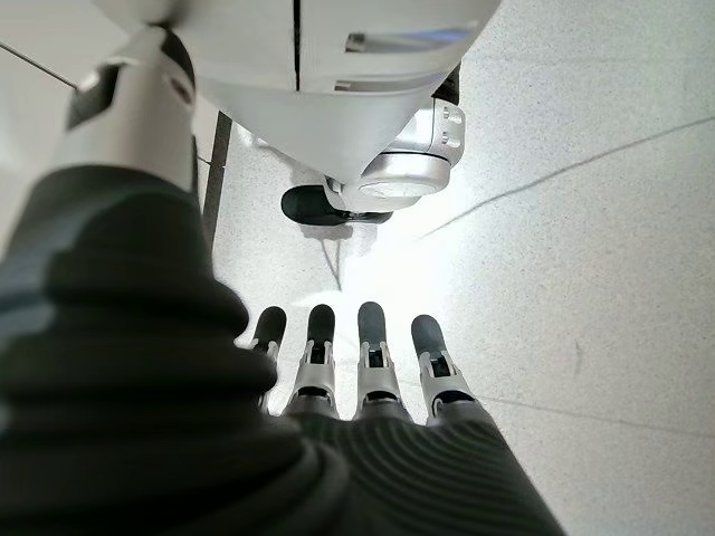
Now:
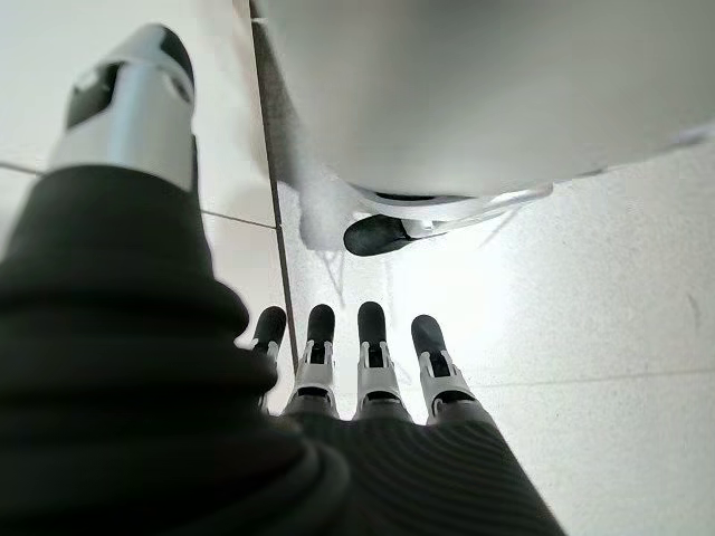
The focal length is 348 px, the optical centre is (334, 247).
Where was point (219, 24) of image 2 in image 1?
out of view
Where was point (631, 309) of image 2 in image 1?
[522, 341]
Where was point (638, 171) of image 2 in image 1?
[569, 216]
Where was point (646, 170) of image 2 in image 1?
[576, 217]
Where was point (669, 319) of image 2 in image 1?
[553, 359]
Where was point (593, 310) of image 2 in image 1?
[488, 332]
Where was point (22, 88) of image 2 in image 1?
out of view
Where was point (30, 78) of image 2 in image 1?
out of view
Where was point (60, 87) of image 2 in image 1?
out of view
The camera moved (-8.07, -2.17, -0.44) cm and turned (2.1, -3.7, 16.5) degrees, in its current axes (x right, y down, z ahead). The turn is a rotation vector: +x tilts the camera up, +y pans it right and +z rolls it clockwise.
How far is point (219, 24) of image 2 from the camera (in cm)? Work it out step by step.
Same point in image 1: out of view, so can't triangulate
Depth ≈ 46.5 cm
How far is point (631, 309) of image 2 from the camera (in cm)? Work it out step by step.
Same point in image 1: (522, 341)
Lens distortion: too large to triangulate
Depth ≈ 53.9 cm
